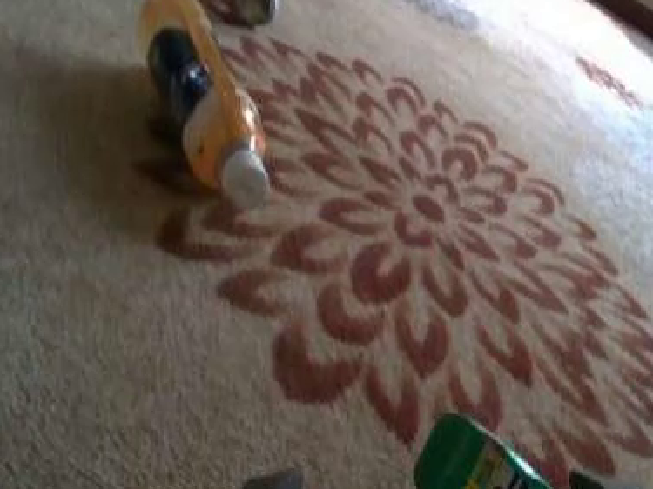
How much extra depth does the spot at [629, 16] have over the orange bottle seen at [197, 91], in centimetres?
Answer:
~227.2 cm
Guess how far the spot at [218, 84] is from the lens. [centimetres]
Answer:
~47.0 cm
The spot at [394, 14] — depth, in centimetres?
Answer:
~106.4 cm
what is distance of the spot at [631, 86] to the camera
[centimetres]
Answer:
~156.0 cm
checking depth order, the spot at [0, 33] or the spot at [223, 101] nearer the camera?
Answer:
the spot at [223, 101]
